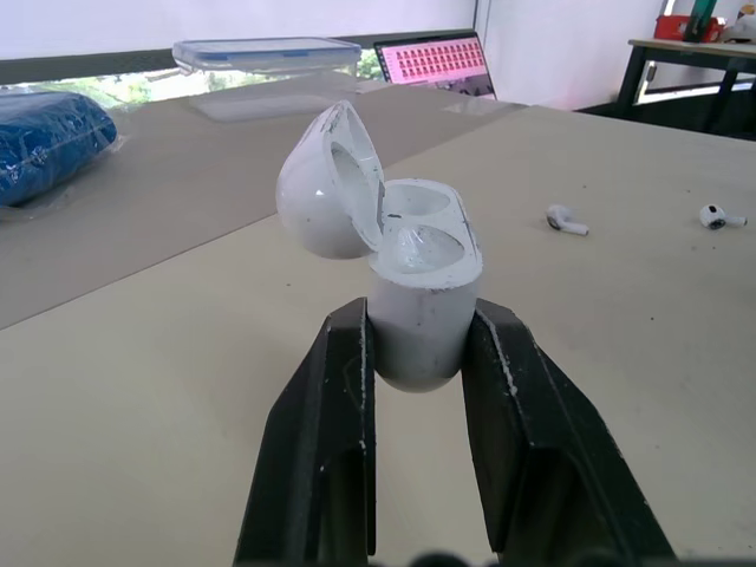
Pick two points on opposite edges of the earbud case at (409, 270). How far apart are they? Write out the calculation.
Actual size ≈ 4.8 cm
Opposite edges: (314, 122), (461, 351)
Size in pixels = sqrt((461 - 314)^2 + (351 - 122)^2) = 272 px
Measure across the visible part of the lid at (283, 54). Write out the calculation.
Actual size ≈ 21.4 cm
Opposite edges: (173, 54), (359, 54)
Size in pixels = 359 - 173 = 186 px
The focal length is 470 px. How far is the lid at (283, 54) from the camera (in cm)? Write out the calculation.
Distance = focal length * actual size / size in pixels = 470 * 21.4 / 186 = 54.1 cm
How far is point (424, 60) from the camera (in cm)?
106.8
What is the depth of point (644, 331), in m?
0.215
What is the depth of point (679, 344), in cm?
20.7
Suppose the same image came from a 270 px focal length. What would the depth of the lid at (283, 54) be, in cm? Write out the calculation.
Distance = focal length * actual size / size in pixels = 270 * 21.4 / 186 = 31.1 cm
